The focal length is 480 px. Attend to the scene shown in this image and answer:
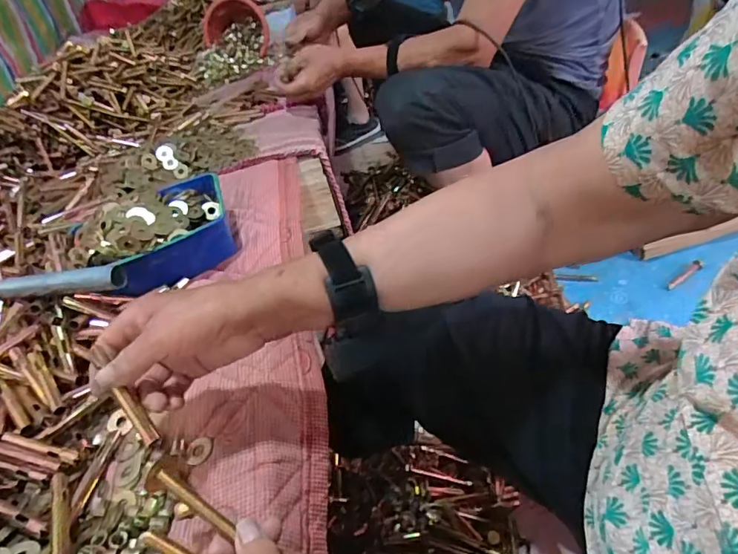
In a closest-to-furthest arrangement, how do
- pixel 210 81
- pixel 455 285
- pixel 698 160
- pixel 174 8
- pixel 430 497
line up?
pixel 698 160
pixel 455 285
pixel 430 497
pixel 210 81
pixel 174 8

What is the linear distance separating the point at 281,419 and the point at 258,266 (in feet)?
0.698

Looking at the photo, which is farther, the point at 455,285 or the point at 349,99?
the point at 349,99

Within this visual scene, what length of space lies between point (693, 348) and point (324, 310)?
0.240 metres

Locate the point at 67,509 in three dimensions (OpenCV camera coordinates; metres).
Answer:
(-0.234, 0.181, 0.373)

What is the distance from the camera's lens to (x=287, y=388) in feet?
1.480

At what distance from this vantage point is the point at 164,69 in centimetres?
108.6

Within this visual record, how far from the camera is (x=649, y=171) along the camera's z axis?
0.279m

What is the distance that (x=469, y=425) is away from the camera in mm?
503

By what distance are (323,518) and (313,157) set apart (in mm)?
563

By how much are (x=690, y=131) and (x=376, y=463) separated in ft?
2.321

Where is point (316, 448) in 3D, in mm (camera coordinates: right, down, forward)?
(-47, 154, 430)

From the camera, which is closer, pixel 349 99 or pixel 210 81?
pixel 210 81

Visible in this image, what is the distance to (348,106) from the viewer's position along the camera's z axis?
72.56 inches

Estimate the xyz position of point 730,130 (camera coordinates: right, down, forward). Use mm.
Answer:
(182, -74, 242)

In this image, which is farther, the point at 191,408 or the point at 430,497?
the point at 430,497

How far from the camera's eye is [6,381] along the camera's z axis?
0.466 meters

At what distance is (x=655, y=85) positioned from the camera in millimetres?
272

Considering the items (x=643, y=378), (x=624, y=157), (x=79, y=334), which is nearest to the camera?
(x=624, y=157)

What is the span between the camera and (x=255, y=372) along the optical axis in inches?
18.13

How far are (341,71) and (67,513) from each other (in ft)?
2.577

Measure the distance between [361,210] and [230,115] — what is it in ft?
1.334

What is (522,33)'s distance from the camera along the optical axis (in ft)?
2.927
